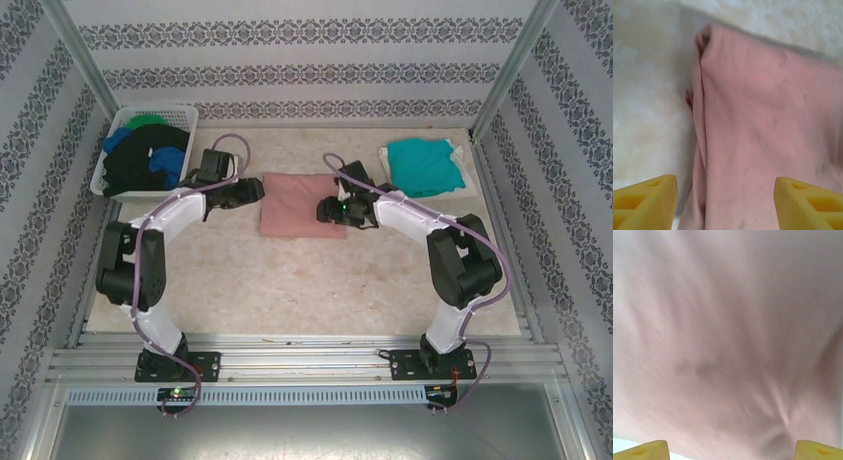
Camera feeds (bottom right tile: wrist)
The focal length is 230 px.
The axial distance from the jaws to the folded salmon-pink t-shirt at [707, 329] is 10 centimeters.
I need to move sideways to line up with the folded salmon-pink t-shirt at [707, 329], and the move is 2 centimeters left.
